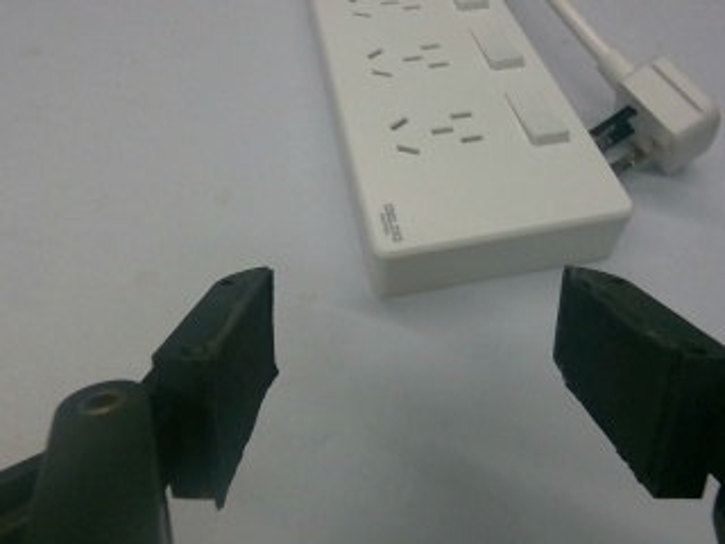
- Give a pixel on the strip, and its distance along the optical axis in inches.
- x=470, y=146, 6.7 in
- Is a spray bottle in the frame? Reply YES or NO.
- NO
